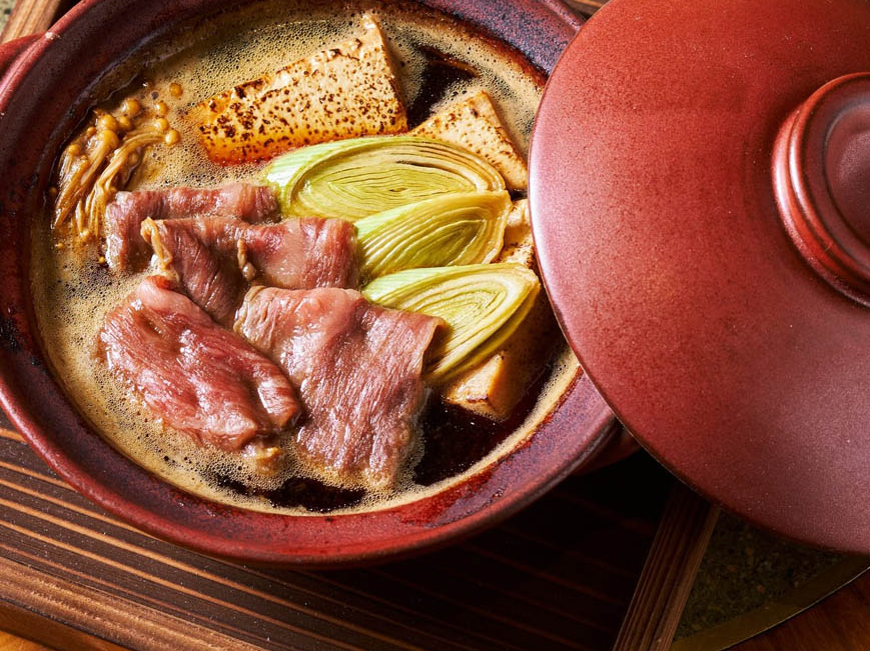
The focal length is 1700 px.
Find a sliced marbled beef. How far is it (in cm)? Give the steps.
Pixel: (251, 256)
Opposite edges: (157, 259), (355, 254)
Size in the image = √((355 − 157)² + (259 − 254)²) = 198 px
True size ≈ 5.3 cm
Distance from the camera = focal length × true size / size in the image = 1700 × 5.3 / 198 = 45.5 cm
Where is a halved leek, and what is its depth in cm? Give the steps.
Pixel: (375, 174)
Opposite edges: (268, 181), (492, 167)
Size in the image = √((492 − 268)² + (181 − 167)²) = 224 px
True size ≈ 6.2 cm
Distance from the camera = focal length × true size / size in the image = 1700 × 6.2 / 224 = 47.1 cm
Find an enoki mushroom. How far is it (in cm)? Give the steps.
Pixel: (104, 164)
Opposite edges: (55, 231), (158, 103)
Size in the image = √((158 − 55)² + (231 − 103)²) = 164 px
True size ≈ 4.5 cm
Distance from the camera = focal length × true size / size in the image = 1700 × 4.5 / 164 = 46.6 cm
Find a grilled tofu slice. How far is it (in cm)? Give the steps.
Pixel: (307, 101)
Opposite edges: (200, 138), (394, 70)
Size in the image = √((394 − 200)² + (138 − 70)²) = 206 px
True size ≈ 5.8 cm
Distance from the camera = focal length × true size / size in the image = 1700 × 5.8 / 206 = 47.9 cm
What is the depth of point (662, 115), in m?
0.397
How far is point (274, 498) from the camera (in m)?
0.442
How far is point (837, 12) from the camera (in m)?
0.411
